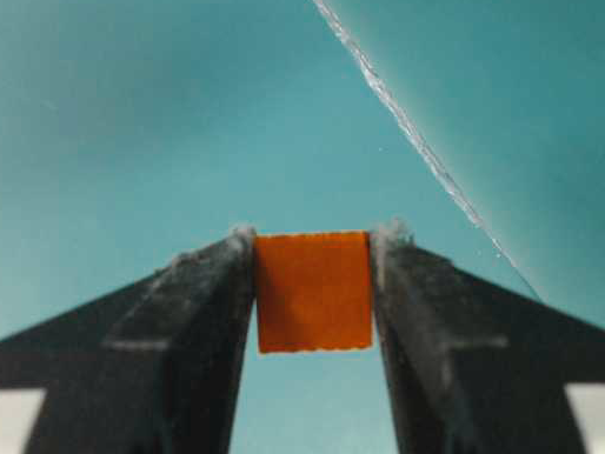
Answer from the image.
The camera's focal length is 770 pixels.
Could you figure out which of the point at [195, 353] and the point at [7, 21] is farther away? The point at [7, 21]
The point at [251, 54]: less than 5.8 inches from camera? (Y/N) N
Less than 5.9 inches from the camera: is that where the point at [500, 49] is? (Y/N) N
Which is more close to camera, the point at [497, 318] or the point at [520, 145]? The point at [497, 318]
